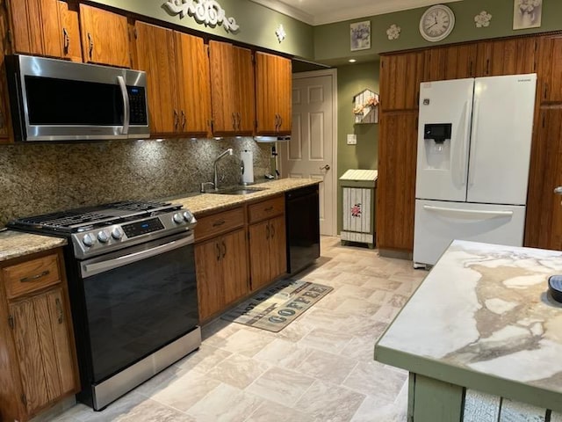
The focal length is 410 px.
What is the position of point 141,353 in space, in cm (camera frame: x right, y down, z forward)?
(-81, 83, 238)

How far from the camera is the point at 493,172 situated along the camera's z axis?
370 centimetres

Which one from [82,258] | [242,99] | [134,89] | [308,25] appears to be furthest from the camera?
[308,25]

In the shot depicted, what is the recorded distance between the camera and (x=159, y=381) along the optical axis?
2.41 metres

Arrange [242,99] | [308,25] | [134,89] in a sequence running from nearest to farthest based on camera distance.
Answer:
[134,89]
[242,99]
[308,25]

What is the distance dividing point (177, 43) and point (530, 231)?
11.7 ft

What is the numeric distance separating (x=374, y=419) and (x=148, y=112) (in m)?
2.31

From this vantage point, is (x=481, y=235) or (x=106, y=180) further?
(x=481, y=235)

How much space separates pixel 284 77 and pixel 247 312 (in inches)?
95.4

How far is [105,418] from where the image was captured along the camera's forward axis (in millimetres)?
2102

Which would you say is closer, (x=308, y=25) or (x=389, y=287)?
(x=389, y=287)

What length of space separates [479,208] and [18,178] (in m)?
3.68

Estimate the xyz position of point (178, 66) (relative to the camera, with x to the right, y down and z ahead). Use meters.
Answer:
(-0.76, -1.07, 3.03)

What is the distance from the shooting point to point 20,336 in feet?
6.24

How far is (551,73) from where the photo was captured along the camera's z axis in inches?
144

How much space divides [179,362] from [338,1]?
3672mm

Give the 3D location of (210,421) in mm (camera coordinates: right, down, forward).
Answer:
(-359, 1068, 2076)

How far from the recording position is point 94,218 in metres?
2.32

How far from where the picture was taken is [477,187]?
12.4ft

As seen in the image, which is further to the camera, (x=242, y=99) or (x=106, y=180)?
(x=242, y=99)

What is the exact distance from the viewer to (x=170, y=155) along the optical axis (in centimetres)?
344

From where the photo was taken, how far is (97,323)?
2.12 meters

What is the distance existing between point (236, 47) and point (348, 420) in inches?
119
